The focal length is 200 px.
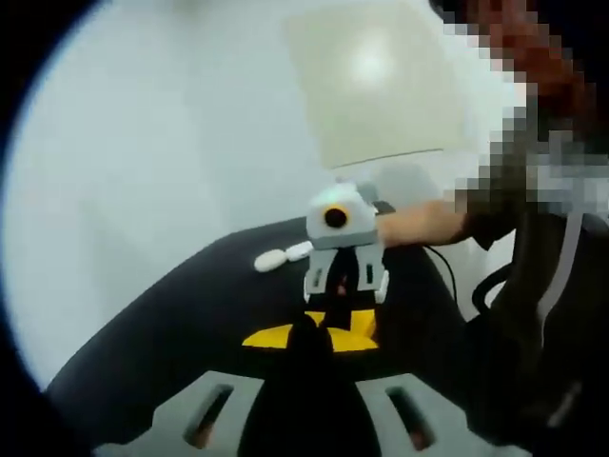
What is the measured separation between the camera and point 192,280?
1.372 ft

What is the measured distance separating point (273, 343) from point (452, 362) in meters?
0.139

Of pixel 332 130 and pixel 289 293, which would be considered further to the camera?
pixel 332 130

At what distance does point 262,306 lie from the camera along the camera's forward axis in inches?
10.28

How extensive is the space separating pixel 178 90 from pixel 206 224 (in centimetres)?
63.9

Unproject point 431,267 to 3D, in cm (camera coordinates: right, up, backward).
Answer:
(16.7, -4.4, -24.1)

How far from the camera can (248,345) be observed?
84mm

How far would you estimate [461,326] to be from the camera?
5.27 inches

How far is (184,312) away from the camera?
28.0cm

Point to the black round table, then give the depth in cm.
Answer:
(172, 314), 28.0 cm

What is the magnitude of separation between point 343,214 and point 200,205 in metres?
0.723

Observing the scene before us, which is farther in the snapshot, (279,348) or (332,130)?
(332,130)

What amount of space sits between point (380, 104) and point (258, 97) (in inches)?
17.83

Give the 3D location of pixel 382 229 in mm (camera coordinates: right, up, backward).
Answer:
(112, 8, -303)

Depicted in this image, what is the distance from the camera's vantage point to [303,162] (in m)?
0.697

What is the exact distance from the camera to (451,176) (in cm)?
58.9

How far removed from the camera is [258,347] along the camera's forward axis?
0.084 metres

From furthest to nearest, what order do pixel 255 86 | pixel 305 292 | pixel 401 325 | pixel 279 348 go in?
1. pixel 255 86
2. pixel 305 292
3. pixel 401 325
4. pixel 279 348
